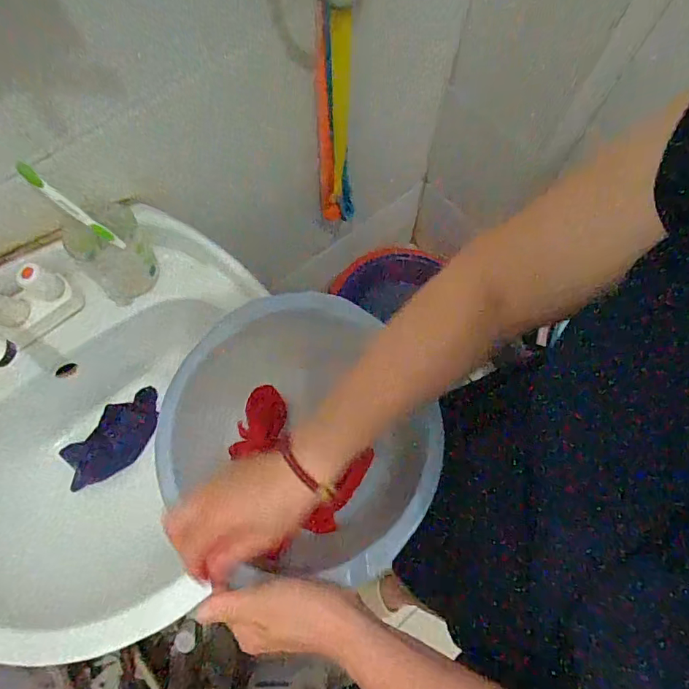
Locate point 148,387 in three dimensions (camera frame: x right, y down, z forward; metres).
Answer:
(-0.300, 0.066, 0.720)

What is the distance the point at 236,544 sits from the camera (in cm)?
38.2

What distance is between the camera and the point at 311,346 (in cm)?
50.2

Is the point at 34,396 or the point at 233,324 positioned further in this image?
the point at 34,396

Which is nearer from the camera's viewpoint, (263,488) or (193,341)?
(263,488)

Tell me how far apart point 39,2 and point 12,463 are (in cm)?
52.8

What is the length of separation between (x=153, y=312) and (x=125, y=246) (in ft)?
0.309

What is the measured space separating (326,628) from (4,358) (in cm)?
33.3

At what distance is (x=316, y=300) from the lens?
488 mm

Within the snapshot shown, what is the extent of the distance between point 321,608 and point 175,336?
1.460ft

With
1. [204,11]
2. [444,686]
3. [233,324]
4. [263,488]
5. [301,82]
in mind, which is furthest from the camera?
[301,82]

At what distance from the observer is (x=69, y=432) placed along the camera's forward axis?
66.8cm

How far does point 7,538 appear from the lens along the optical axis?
0.584m

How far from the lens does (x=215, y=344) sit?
0.478 meters

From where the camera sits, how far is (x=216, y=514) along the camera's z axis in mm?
386

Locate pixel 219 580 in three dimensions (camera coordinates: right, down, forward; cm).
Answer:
(-10.6, 20.0, 39.9)

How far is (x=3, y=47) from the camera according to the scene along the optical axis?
1.511 feet

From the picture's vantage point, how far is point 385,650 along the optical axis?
33.9 centimetres

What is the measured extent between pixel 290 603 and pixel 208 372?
22.8 centimetres

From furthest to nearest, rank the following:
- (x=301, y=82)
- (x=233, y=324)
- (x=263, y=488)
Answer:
(x=301, y=82), (x=233, y=324), (x=263, y=488)

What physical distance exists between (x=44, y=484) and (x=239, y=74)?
61.6cm

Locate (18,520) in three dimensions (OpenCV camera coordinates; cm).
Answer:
(-41.5, 22.3, 60.0)

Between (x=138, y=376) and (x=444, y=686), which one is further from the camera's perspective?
(x=138, y=376)
